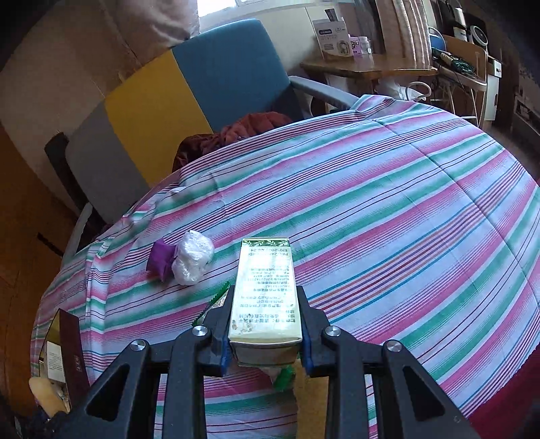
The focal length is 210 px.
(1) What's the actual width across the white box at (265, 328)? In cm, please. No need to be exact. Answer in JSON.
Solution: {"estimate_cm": 3}
